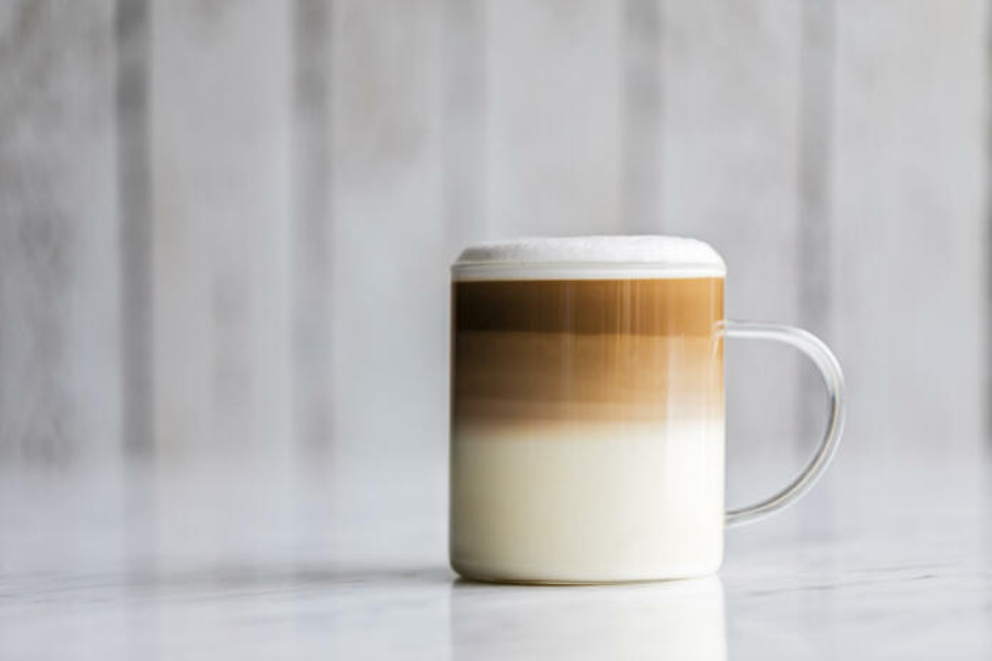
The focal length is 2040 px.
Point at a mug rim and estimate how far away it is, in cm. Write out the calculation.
Position in the image: (582, 269)
Edges: (451, 272), (724, 269)
Size in pixels = √((724 − 451)² + (272 − 269)²) = 273 px
Actual size ≈ 8.1 cm
Distance = focal length × actual size ÷ size in pixels = 2040 × 8.1 ÷ 273 = 60.5 cm
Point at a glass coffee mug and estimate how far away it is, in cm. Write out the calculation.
Position in the image: (599, 410)
Edges: (579, 581), (619, 237)
Size in pixels = √((619 − 579)² + (581 − 237)²) = 346 px
Actual size ≈ 10.3 cm
Distance = focal length × actual size ÷ size in pixels = 2040 × 10.3 ÷ 346 = 60.7 cm
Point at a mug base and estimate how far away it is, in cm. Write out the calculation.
Position in the image: (579, 580)
Edges: (462, 577), (719, 569)
Size in pixels = √((719 − 462)² + (577 − 569)²) = 257 px
Actual size ≈ 7.8 cm
Distance = focal length × actual size ÷ size in pixels = 2040 × 7.8 ÷ 257 = 61.9 cm
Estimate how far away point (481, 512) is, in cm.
61.0
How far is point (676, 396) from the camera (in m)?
0.608
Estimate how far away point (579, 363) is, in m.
0.601
